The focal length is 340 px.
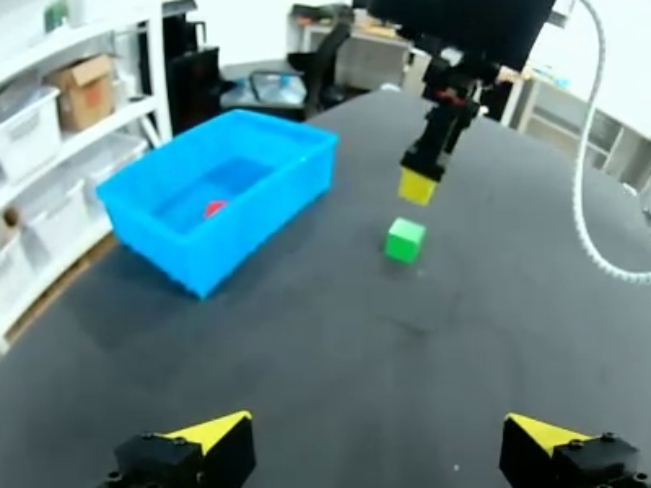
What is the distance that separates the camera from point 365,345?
26.2 centimetres

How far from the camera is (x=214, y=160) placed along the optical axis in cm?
43.9

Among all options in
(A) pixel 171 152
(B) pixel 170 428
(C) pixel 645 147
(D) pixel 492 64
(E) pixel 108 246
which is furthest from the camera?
(C) pixel 645 147

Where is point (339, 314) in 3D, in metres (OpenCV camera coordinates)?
(0.011, 0.059, 0.284)

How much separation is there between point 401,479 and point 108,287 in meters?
0.314

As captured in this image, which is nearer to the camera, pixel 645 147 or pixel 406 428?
pixel 406 428

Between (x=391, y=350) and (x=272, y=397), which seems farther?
(x=391, y=350)

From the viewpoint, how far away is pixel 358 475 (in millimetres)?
183

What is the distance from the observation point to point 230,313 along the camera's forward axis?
0.280 m

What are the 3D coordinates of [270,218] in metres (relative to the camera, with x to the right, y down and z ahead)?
(-0.055, -0.026, 0.344)

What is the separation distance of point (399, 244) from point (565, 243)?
10.28 inches

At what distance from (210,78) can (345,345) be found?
1.729 meters

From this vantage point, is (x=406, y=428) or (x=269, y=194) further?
(x=269, y=194)

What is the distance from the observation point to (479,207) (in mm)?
430

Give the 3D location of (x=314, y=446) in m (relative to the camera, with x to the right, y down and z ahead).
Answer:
(-0.011, 0.132, 0.199)

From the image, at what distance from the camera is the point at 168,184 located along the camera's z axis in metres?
0.386

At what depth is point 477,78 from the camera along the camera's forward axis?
168 mm

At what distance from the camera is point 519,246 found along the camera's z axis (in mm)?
373

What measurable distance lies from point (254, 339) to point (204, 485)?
0.645 feet

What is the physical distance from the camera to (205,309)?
0.281 m

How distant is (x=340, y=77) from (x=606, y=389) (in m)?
3.087

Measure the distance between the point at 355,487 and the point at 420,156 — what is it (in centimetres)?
21.4

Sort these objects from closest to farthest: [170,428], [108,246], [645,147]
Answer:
[170,428] → [108,246] → [645,147]
